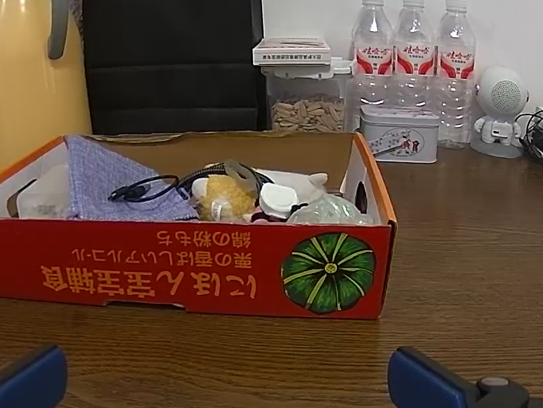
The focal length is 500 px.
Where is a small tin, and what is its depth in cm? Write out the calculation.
Location: (395, 133)
Edge pixels: (398, 161), (400, 108)
Apparent span = sqrt((400 - 398)^2 + (161 - 108)^2) = 53 px
Physical span: about 7.0 cm
Depth = focal length * physical span / apparent span = 500 * 7.0 / 53 = 66.0 cm
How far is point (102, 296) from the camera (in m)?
0.34
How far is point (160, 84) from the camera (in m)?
0.67
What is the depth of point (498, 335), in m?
0.29
